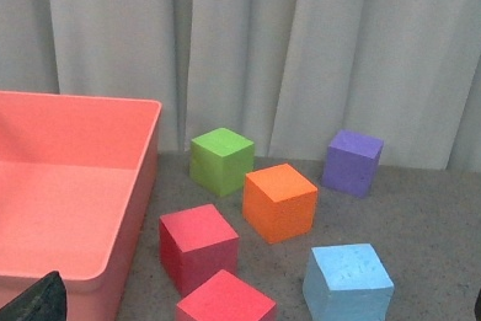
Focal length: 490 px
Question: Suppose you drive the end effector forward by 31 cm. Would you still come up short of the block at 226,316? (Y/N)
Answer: N

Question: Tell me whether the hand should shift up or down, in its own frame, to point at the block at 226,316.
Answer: down

